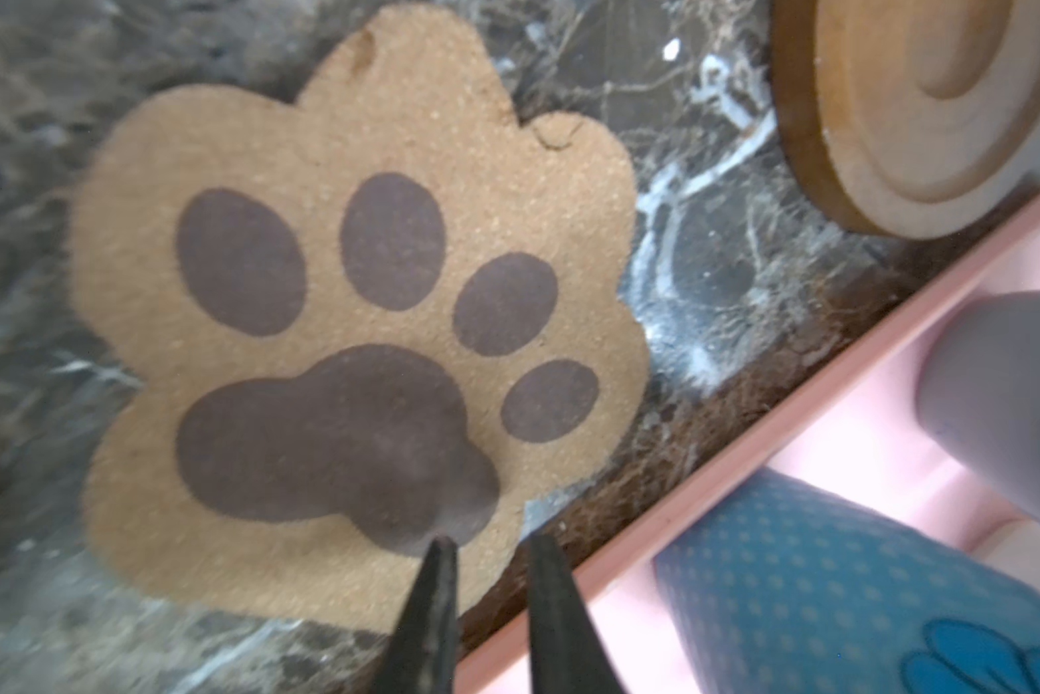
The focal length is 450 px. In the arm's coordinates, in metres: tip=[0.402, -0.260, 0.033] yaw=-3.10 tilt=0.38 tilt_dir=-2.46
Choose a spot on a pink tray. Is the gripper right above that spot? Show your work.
Pink tray: at (846, 438)
Going straight down, the gripper lands at: (469, 515)
Error right in the picture: about 0.133 m
Error up in the picture: about -0.006 m (measured in the arm's xy plane; from this camera angle, the point appears above the landing spot)
Picture right, in the arm's axes = (cos(yaw), sin(yaw)) = (cos(-3.10), sin(-3.10)) = (-0.999, -0.042)
Picture up, in the arm's axes = (-sin(yaw), cos(yaw)) = (0.042, -0.999)
Move = error right * picture right + error up * picture up = 0.133 * (-0.999, -0.042) + (-0.006) * (0.042, -0.999) = (-0.133, 0.000) m
Target = tip + move = (0.402, -0.260) + (-0.133, 0.000) = (0.269, -0.260) m
Distance to move = sqrt((-0.133)^2 + 0.000^2) = 0.133 m
Lined up (within 0.02 m)? 0.133 >= 0.02, so no
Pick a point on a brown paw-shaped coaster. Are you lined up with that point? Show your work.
Brown paw-shaped coaster: at (350, 261)
Going straight down, the gripper lands at: (469, 515)
Error right in the picture: about -0.024 m
Error up in the picture: about 0.060 m
Picture right, in the arm's axes = (cos(yaw), sin(yaw)) = (cos(-3.10), sin(-3.10)) = (-0.999, -0.042)
Picture up, in the arm's axes = (-sin(yaw), cos(yaw)) = (0.042, -0.999)
Move = error right * picture right + error up * picture up = -0.024 * (-0.999, -0.042) + 0.060 * (0.042, -0.999) = (0.026, -0.059) m
Target = tip + move = (0.402, -0.260) + (0.026, -0.059) = (0.428, -0.319) m
Distance to move = sqrt(0.026^2 + (-0.059)^2) = 0.064 m
Lined up (within 0.02 m)? 0.064 >= 0.02, so no
